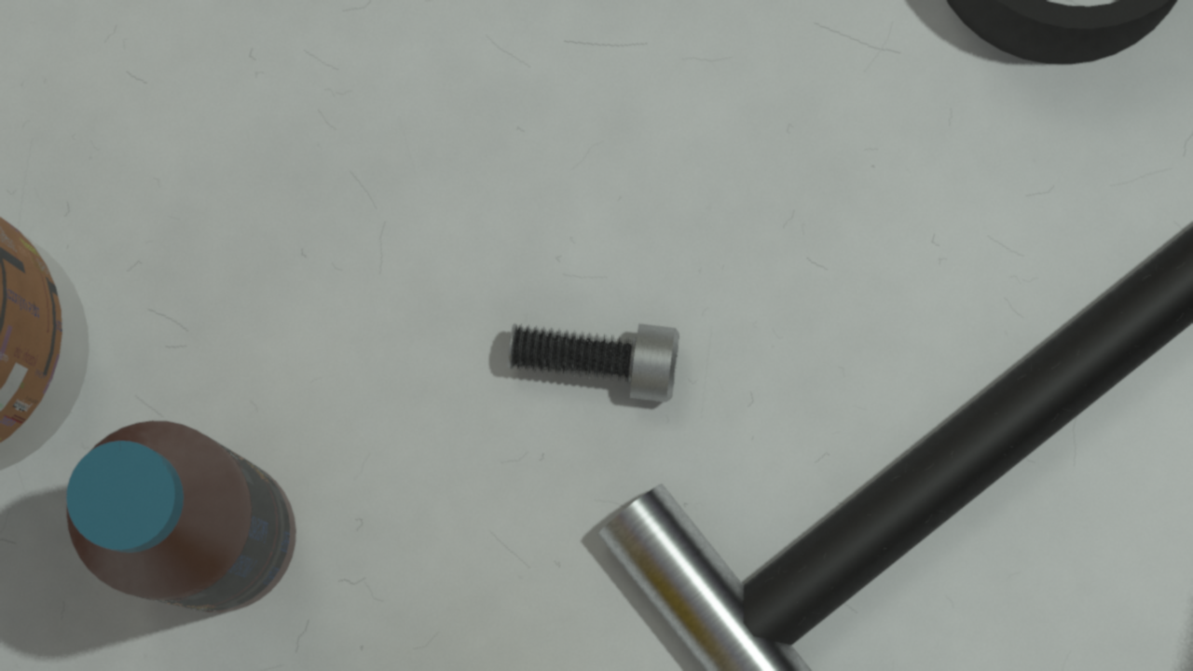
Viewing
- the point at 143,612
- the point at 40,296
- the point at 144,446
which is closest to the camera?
the point at 144,446

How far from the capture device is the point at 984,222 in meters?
0.89

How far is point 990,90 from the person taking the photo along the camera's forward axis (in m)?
0.90

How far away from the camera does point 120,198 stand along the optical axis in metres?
0.90

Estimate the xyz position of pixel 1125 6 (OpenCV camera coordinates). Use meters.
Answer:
(0.170, -0.106, 0.854)

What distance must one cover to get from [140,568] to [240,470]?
0.05m

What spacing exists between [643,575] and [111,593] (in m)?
0.18

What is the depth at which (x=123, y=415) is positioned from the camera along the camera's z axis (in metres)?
0.89

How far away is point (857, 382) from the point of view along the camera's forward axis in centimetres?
88.8

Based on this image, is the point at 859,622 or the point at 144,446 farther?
the point at 859,622

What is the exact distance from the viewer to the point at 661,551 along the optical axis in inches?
33.68

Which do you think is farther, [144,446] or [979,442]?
[979,442]

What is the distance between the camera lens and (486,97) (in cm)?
90.5

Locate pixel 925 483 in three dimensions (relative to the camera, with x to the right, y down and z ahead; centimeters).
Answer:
(10.6, 4.8, 85.7)

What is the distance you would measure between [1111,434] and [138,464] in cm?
33.4

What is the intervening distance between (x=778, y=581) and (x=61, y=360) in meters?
0.24

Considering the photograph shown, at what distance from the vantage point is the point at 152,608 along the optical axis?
0.88 metres
